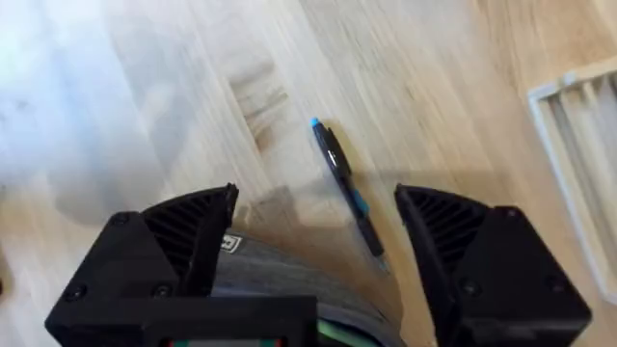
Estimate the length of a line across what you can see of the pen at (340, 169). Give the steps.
Physical span: about 13.2 cm
Endpoints: (316, 119), (382, 254)
Apparent span = sqrt((382 - 316)^2 + (254 - 119)^2) = 150 px
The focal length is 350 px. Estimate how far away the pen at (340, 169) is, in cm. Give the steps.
Depth = focal length * physical span / apparent span = 350 * 13.2 / 150 = 30.8 cm
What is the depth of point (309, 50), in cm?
32.9
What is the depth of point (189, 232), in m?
0.14
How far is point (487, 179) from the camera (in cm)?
30.7
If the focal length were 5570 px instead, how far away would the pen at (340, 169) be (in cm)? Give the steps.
Depth = focal length * physical span / apparent span = 5570 * 13.2 / 150 = 490.2 cm
